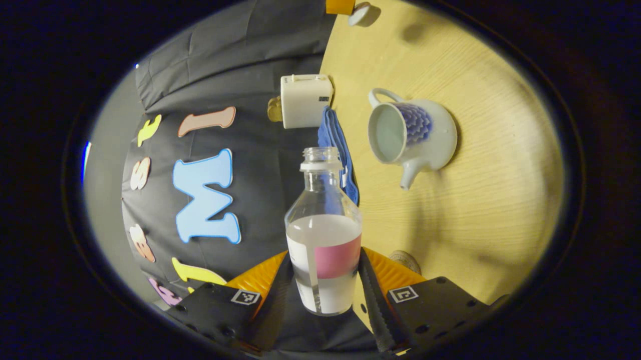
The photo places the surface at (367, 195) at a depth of 36 centimetres.
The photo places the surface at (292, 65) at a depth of 64 centimetres.
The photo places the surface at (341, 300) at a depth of 11 centimetres.
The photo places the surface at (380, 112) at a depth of 13 centimetres.
